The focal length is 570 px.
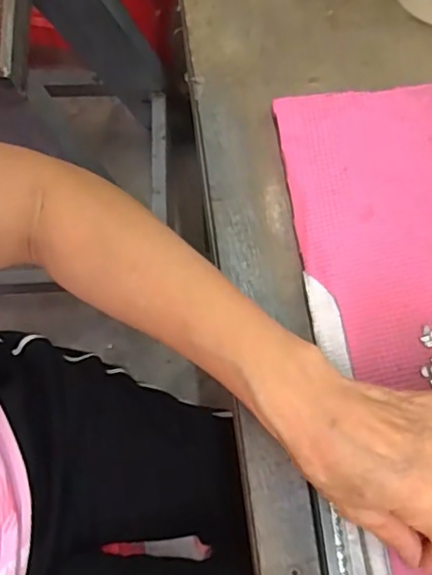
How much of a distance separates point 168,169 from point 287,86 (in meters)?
0.60

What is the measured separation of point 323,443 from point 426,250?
173mm

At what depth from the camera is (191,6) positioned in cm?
46.0

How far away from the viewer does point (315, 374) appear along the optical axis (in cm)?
31.8

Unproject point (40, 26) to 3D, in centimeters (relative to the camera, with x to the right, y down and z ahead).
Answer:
(-33.7, -50.6, 109.1)

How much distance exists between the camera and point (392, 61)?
449 mm

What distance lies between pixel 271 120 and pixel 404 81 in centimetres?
11.5

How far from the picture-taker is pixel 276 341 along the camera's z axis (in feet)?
1.06

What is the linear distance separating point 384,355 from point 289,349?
0.10m

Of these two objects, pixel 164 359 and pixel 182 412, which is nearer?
pixel 182 412

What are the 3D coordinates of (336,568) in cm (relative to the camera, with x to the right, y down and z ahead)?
(7.0, 16.1, 33.7)

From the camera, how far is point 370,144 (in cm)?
42.1

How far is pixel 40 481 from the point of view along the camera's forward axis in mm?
537

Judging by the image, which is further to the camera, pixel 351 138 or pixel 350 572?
pixel 351 138

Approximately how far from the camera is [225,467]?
592mm

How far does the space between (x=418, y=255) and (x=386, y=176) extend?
6.4 cm

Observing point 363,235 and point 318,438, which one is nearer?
point 318,438

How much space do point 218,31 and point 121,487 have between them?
0.43m

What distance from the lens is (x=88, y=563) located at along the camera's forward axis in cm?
53.6

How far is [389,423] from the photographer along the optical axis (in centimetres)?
30.9

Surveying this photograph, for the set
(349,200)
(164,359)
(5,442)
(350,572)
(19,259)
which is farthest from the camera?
(164,359)

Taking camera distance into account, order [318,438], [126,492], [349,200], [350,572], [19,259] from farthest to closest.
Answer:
[126,492] > [349,200] > [19,259] > [350,572] > [318,438]

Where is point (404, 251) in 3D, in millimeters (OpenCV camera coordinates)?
(136, -26, 403)
